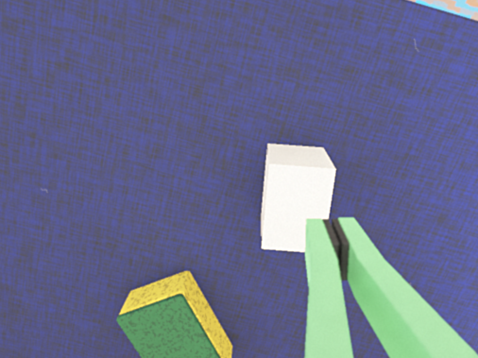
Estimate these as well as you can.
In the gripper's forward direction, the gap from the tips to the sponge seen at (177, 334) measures 13.5 cm.
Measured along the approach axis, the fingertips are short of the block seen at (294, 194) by 12.0 cm.
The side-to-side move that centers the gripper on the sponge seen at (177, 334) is 9.6 cm to the left.
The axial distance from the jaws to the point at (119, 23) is 17.0 cm.
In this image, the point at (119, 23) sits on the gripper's left.
